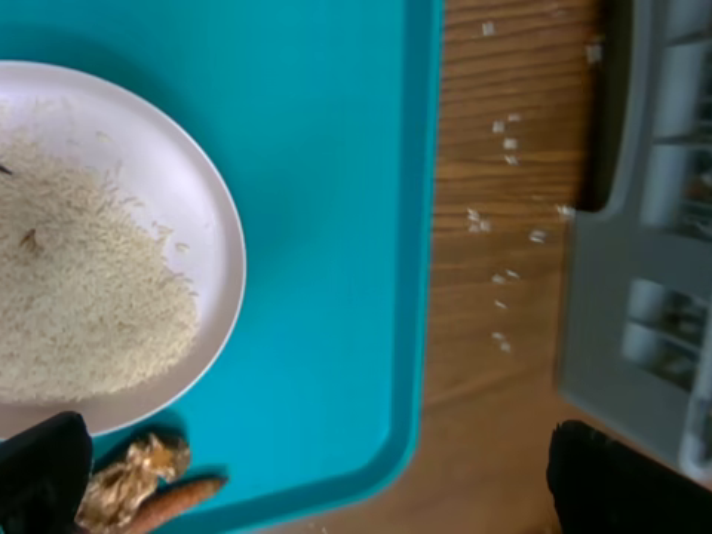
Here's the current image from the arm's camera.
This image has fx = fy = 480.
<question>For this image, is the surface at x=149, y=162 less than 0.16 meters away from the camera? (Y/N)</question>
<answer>N</answer>
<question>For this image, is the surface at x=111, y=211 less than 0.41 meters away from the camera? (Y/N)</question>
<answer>Y</answer>
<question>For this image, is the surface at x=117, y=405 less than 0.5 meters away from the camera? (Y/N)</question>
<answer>Y</answer>
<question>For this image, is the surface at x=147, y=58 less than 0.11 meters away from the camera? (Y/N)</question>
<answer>N</answer>
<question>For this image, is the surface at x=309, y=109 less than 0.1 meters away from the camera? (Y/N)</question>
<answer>N</answer>
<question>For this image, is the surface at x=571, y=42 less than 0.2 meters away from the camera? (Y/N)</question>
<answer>N</answer>
